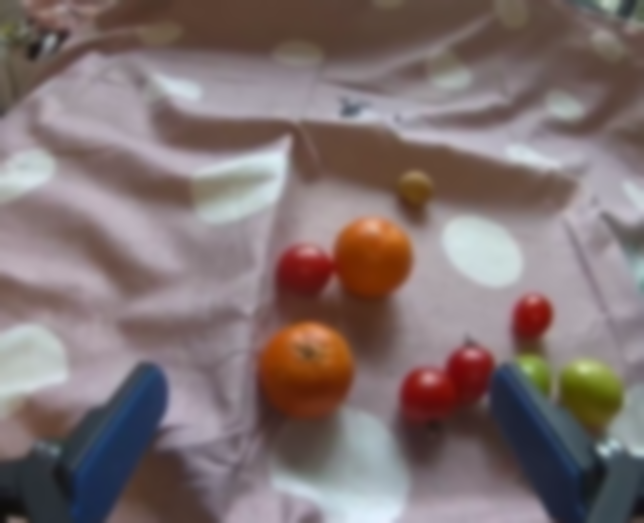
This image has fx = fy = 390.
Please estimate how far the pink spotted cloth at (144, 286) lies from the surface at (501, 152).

36 centimetres

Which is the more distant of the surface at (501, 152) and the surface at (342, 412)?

the surface at (501, 152)

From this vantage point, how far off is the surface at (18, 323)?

17 centimetres

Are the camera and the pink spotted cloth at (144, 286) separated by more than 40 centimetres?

no

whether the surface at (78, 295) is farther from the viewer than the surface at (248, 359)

yes

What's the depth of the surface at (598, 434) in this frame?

17 centimetres

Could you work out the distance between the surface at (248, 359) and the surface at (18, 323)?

14 centimetres

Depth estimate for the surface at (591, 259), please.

25 centimetres

